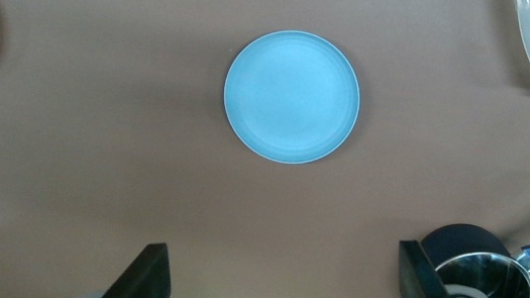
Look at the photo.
Operator: How far is the light blue plate at (292, 95) from the end effector fingertips?
Robot: 44.0 centimeters
